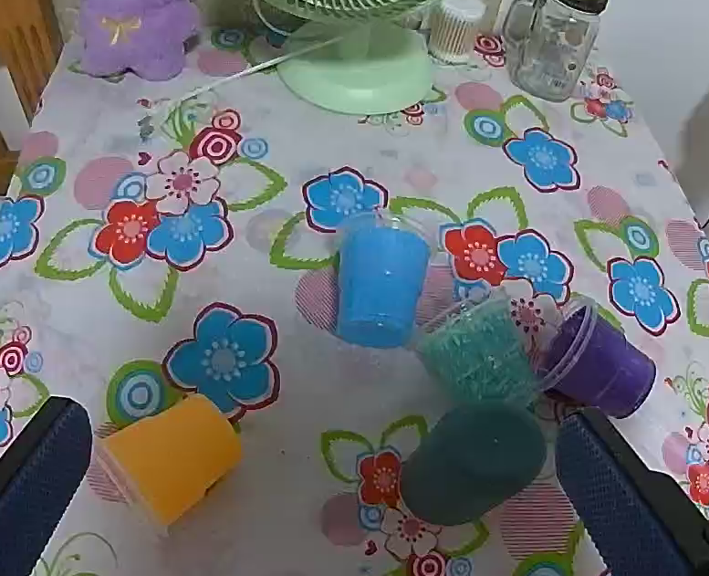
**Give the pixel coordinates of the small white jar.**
<458, 27>

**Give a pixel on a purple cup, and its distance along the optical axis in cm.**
<599, 359>, 36 cm

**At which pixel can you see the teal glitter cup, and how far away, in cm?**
<476, 356>, 36 cm

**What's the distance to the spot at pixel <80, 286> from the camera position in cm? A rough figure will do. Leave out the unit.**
42

